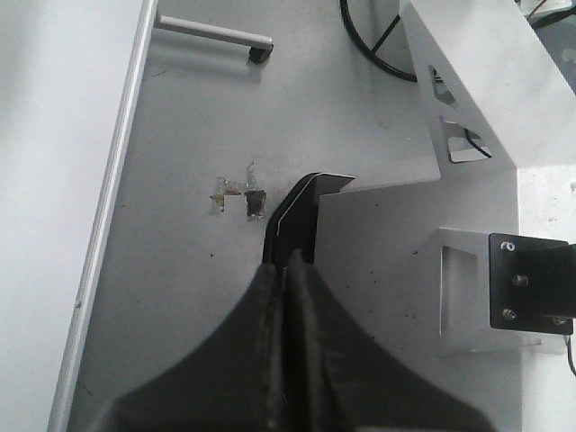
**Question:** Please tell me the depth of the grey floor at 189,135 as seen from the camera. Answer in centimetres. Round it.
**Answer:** Approx. 111 centimeters.

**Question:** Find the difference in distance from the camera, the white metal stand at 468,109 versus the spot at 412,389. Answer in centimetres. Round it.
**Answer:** Approx. 39 centimeters.

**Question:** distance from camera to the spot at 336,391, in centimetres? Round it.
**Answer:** Approx. 6 centimeters.

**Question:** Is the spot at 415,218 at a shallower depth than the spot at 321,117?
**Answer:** Yes.

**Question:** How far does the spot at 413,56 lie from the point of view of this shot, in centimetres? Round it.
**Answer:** Approx. 46 centimeters.

